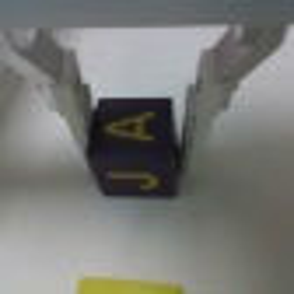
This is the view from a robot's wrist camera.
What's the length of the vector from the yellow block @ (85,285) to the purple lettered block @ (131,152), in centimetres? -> Approximately 5.2cm.
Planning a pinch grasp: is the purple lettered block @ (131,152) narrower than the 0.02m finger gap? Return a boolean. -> False
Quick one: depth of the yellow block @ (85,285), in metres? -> Approximately 0.118m.
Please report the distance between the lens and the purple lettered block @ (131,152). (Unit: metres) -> Approximately 0.146m.
